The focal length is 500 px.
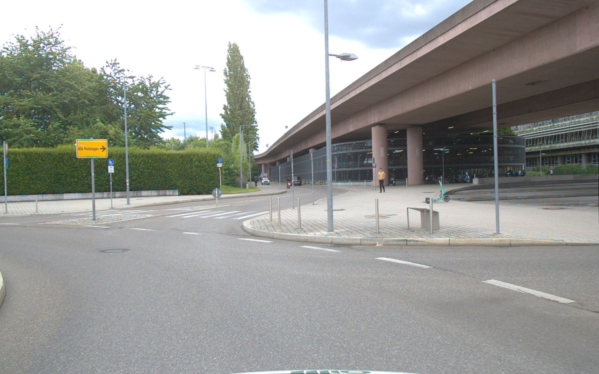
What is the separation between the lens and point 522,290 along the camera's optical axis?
23.1 ft

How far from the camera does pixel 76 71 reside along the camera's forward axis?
46.2 m

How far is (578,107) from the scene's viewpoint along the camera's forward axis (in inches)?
2087

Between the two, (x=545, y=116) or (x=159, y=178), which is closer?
(x=159, y=178)

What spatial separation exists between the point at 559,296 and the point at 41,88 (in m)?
48.4

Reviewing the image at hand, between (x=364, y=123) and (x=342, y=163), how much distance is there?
12.1 metres

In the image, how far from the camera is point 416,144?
6567 centimetres

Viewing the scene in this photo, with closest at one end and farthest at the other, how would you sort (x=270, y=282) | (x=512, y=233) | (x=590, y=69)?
(x=270, y=282)
(x=512, y=233)
(x=590, y=69)

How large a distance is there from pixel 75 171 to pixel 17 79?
10.5m

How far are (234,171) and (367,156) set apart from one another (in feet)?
67.5

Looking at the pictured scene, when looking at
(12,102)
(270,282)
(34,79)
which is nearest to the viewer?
(270,282)

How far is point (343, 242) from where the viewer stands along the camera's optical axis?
13208 mm

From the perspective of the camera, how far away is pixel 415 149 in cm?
6564

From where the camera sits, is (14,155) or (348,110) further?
(348,110)

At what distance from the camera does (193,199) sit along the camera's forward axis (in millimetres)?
38791

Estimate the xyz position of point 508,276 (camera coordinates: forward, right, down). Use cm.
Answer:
(801, 325, 141)

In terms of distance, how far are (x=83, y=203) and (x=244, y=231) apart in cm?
2422

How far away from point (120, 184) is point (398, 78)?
88.8ft

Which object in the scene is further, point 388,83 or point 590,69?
point 388,83

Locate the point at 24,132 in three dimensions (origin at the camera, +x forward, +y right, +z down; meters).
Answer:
(40.61, -22.60, -3.93)

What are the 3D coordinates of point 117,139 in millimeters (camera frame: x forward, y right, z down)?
(43984, -16330, -3735)

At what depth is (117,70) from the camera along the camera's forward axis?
4641 centimetres

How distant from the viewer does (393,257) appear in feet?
34.3
